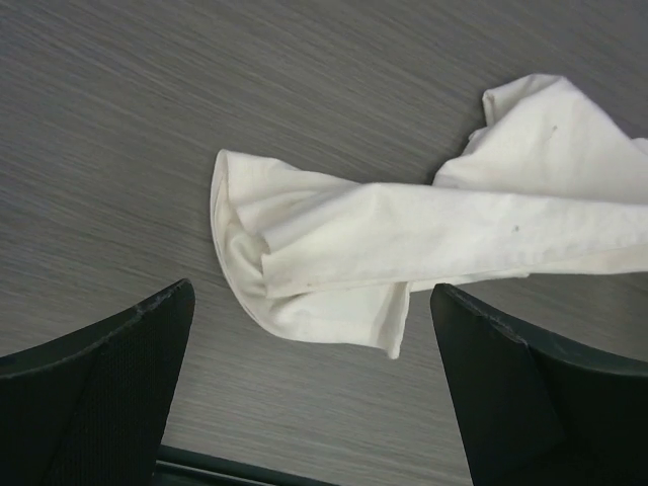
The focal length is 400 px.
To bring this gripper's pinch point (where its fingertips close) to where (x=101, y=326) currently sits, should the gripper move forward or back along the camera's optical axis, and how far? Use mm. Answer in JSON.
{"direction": "back", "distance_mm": 48}

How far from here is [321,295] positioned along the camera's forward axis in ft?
1.074

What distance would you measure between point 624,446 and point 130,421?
104 millimetres

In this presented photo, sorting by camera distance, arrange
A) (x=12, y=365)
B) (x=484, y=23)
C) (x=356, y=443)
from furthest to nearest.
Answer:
(x=484, y=23) → (x=356, y=443) → (x=12, y=365)

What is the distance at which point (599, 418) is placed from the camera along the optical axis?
0.210 feet

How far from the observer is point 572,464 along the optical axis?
7.3 centimetres

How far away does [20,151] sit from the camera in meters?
0.287

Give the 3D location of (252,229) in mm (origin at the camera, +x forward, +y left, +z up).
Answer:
(319, 58, 13)

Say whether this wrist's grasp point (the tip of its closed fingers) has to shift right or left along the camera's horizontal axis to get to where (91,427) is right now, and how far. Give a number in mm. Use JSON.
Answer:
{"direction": "left", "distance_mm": 45}

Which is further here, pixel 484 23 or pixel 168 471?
pixel 484 23

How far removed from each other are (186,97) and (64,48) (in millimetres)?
93

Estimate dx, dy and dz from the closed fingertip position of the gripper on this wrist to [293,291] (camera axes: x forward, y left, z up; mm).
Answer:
(160, 21, -17)

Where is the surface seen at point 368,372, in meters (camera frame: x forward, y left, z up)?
(0.355, -0.038, -0.113)

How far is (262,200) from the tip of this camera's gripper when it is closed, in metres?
0.184

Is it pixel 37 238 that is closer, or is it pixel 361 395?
pixel 37 238

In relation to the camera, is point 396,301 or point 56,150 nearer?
point 56,150

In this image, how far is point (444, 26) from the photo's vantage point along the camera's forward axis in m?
0.395

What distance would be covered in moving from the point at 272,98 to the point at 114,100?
0.409ft

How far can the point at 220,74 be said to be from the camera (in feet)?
1.085

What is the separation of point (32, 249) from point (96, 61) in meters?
0.151

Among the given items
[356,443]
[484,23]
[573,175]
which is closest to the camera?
[356,443]

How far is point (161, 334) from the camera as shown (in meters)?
0.119

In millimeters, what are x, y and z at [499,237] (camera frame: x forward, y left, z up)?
(344, -152, 7)

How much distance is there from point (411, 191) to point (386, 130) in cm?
7.9

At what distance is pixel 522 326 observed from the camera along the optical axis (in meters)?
0.104

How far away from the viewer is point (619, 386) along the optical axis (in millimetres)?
60

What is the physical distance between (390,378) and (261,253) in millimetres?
164
